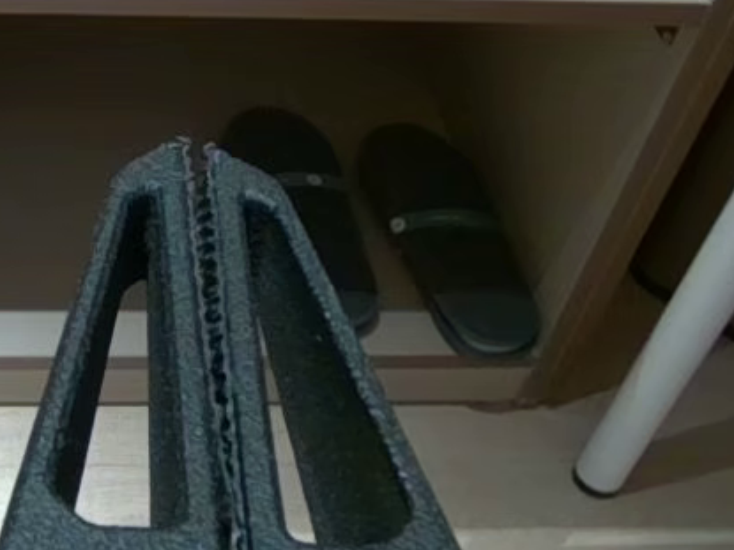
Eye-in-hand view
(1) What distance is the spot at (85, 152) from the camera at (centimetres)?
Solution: 108cm
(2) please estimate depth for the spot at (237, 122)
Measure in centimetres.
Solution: 110cm
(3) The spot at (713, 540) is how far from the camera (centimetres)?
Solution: 102cm
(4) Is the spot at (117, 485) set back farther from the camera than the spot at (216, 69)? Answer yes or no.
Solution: no
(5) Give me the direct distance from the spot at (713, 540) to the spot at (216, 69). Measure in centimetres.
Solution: 62cm
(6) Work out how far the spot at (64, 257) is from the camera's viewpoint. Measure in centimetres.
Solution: 99cm
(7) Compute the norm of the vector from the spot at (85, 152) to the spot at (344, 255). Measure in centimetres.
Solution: 27cm
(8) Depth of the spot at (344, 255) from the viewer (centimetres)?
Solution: 102cm
